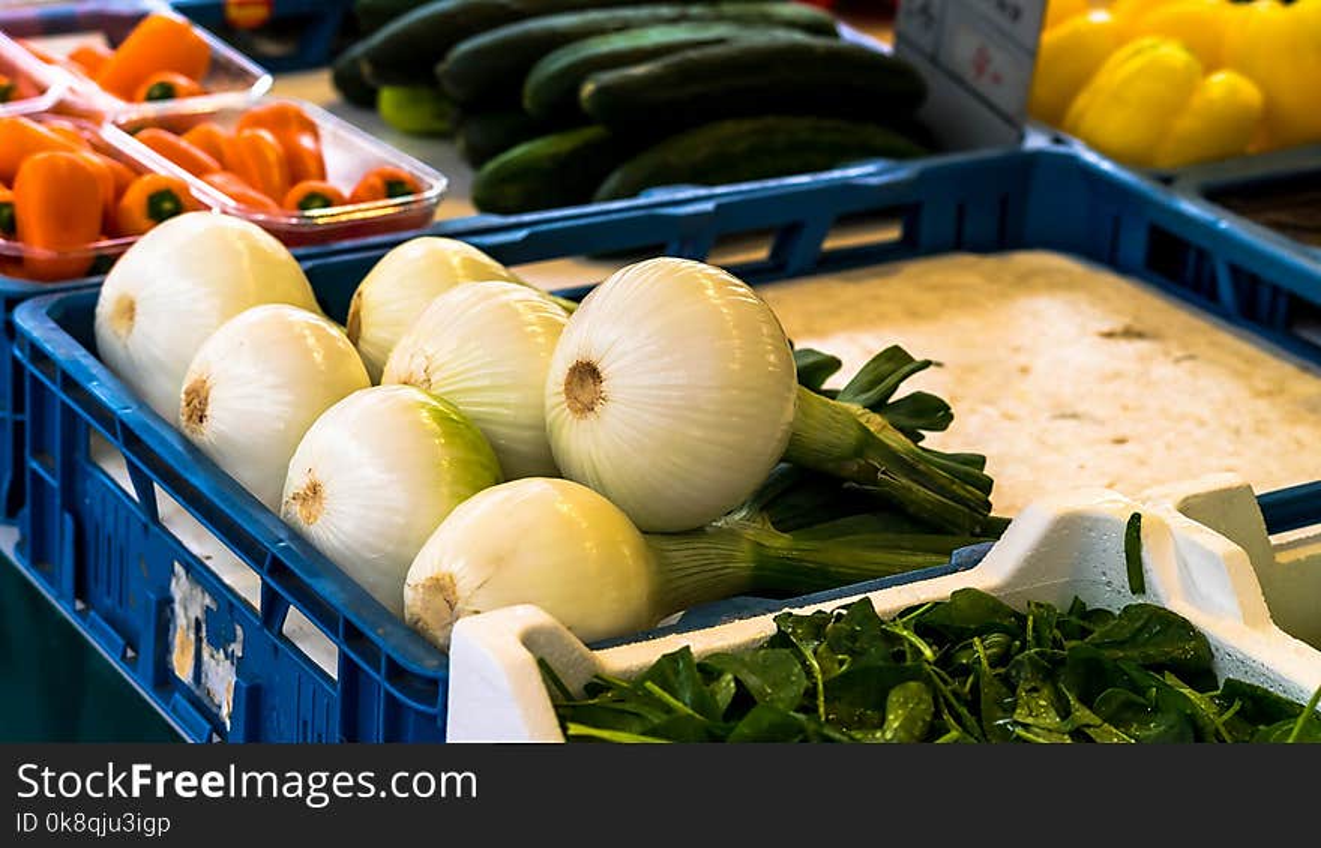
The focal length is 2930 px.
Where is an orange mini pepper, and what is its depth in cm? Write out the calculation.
Position in the image: (57, 212)
Edge pixels: (56, 150), (57, 278)
Size in pixels = √((57 - 56)² + (278 - 150)²) = 128 px
Actual size ≈ 5.7 cm
Distance = focal length × actual size / size in pixels = 2930 × 5.7 / 128 = 130.5 cm
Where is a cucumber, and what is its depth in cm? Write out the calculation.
Position in the image: (755, 86)
Edge pixels: (578, 95), (920, 77)
Size in pixels = √((920 - 578)² + (95 - 77)²) = 342 px
Actual size ≈ 18.9 cm
Distance = focal length × actual size / size in pixels = 2930 × 18.9 / 342 = 161.9 cm
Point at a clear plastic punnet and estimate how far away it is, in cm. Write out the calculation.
Position in the image: (338, 173)
Edge pixels: (116, 122), (434, 212)
Size in pixels = √((434 - 116)² + (212 - 122)²) = 330 px
Actual size ≈ 15.8 cm
Distance = focal length × actual size / size in pixels = 2930 × 15.8 / 330 = 140.3 cm
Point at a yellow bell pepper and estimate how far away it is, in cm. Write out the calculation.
Position in the image: (1164, 107)
Edge pixels: (1074, 102), (1261, 113)
Size in pixels = √((1261 - 1074)² + (113 - 102)²) = 187 px
Actual size ≈ 10.0 cm
Distance = focal length × actual size / size in pixels = 2930 × 10.0 / 187 = 156.7 cm
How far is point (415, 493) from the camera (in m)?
1.059
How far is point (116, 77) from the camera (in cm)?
156.9
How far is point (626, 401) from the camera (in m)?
1.062
